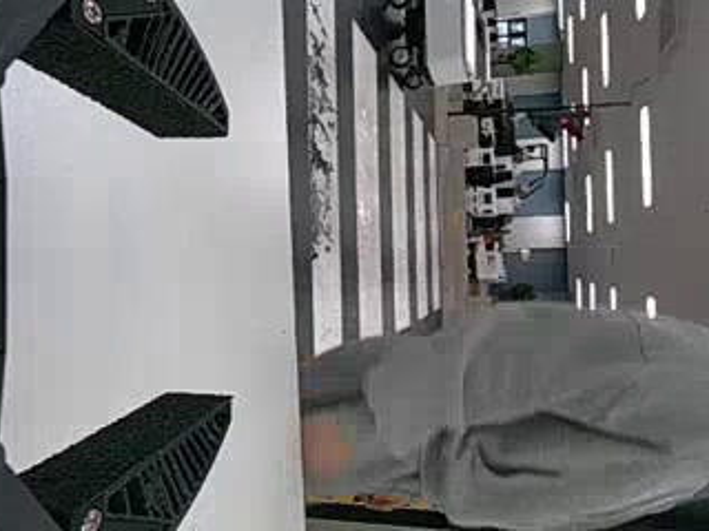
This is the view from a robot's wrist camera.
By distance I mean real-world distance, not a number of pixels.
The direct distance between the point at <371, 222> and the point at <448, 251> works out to 3.68 meters.
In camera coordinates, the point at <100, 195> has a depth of 0.36 meters.
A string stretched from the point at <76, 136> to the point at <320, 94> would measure 2.50 meters.
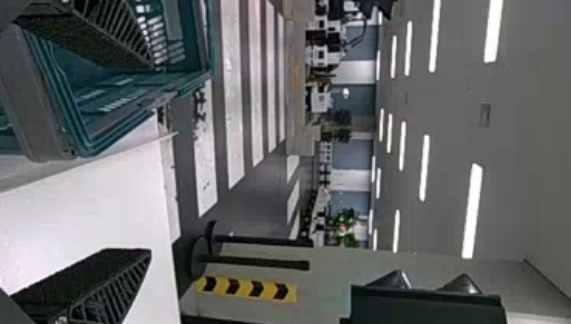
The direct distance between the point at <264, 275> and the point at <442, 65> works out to 4.57 meters.
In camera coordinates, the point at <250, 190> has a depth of 4.22 meters.
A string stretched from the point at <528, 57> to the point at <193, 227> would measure 3.19 meters.
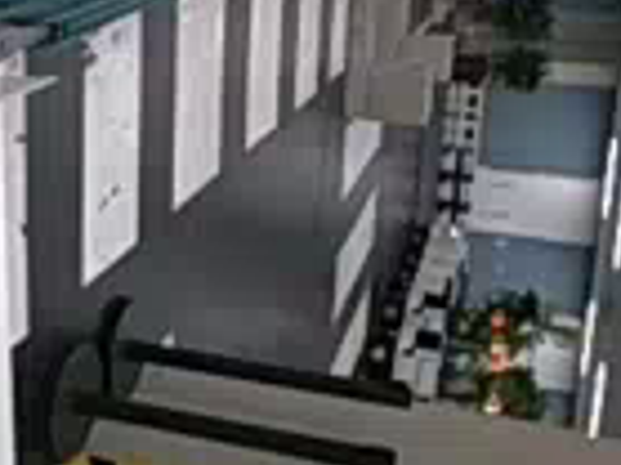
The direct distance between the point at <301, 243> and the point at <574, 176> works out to 9.71 meters.
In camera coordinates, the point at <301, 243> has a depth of 5.81 meters.
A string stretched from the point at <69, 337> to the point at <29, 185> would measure 0.55 meters.
